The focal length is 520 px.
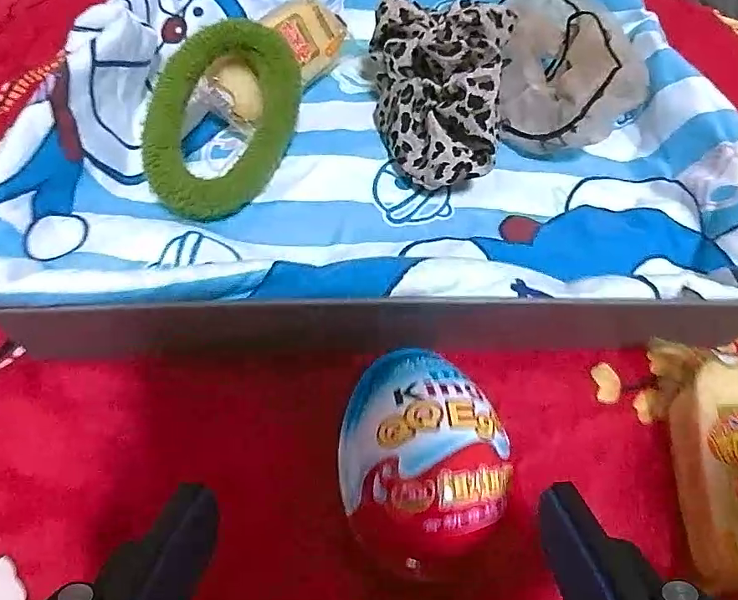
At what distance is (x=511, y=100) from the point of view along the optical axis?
225 mm

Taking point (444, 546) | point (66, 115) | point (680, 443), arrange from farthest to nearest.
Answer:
point (66, 115) > point (680, 443) > point (444, 546)

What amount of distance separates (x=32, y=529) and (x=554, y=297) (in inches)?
7.52

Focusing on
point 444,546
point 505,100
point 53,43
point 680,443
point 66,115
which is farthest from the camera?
point 53,43

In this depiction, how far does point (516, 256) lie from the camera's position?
19.1 cm

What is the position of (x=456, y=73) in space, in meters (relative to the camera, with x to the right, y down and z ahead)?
(0.035, -0.094, 0.196)

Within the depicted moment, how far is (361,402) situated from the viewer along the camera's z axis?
0.485 ft

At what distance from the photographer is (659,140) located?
0.726 feet

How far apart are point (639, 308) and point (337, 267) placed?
10.1cm

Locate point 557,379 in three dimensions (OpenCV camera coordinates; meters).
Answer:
(0.068, 0.028, 0.175)

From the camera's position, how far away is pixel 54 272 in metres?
0.14

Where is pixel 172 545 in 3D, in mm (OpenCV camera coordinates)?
(-38, 46, 85)

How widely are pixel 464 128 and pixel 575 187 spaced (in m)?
0.07

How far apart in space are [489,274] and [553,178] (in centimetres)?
9.0

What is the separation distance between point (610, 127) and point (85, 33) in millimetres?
256

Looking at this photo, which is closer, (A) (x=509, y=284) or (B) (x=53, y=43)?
(A) (x=509, y=284)

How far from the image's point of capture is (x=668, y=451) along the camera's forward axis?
15.9 centimetres

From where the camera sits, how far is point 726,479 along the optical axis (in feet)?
0.42

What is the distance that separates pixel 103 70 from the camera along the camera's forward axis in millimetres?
198

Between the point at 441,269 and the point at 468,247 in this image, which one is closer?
the point at 441,269

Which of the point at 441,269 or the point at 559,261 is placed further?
the point at 559,261

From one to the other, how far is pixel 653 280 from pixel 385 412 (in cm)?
10.5

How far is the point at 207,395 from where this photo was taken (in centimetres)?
16.9
